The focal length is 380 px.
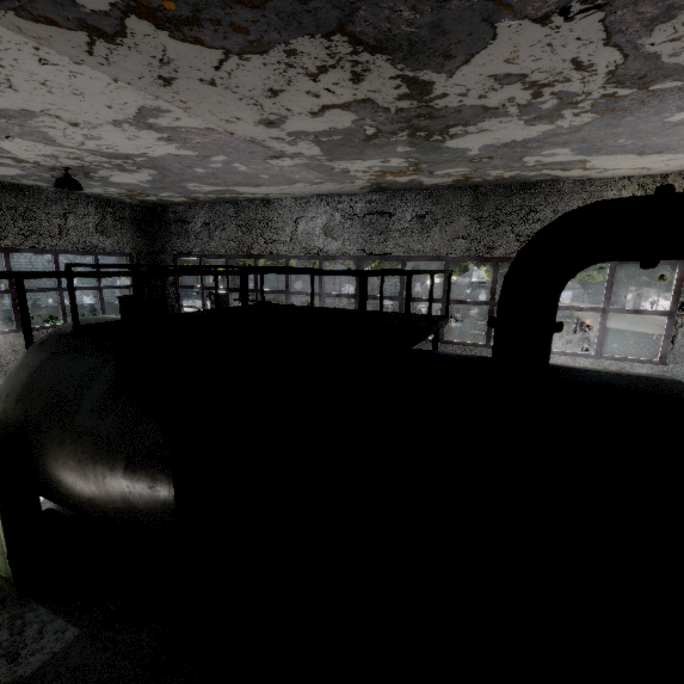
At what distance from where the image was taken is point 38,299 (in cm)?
2983

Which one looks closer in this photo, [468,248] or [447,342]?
[468,248]

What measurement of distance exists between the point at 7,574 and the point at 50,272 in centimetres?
484

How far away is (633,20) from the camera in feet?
11.3

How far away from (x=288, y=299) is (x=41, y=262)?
3099cm

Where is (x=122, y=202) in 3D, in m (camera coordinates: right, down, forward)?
(-8.07, -5.10, 14.30)

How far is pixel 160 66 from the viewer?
4.43m

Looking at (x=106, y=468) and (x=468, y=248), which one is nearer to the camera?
(x=106, y=468)

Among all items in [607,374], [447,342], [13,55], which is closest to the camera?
[607,374]

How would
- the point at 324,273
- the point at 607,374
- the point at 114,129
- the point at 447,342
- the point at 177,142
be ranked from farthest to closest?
the point at 447,342, the point at 177,142, the point at 114,129, the point at 607,374, the point at 324,273

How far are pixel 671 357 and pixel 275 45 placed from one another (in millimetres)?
10392

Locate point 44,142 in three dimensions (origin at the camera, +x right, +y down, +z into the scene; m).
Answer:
(-5.57, -3.72, 7.36)

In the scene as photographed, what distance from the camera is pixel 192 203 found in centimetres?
1433

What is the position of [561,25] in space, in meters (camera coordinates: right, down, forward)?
(1.98, -2.84, 3.53)

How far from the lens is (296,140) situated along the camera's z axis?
688 centimetres

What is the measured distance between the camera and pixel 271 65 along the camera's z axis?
14.2 feet

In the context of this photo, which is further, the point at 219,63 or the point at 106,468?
the point at 106,468

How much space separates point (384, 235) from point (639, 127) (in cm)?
646

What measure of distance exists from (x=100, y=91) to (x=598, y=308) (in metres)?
10.7

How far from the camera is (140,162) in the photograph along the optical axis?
8677 millimetres

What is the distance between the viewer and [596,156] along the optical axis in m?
7.45

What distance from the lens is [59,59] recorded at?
14.2ft

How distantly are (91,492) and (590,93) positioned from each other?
8250mm
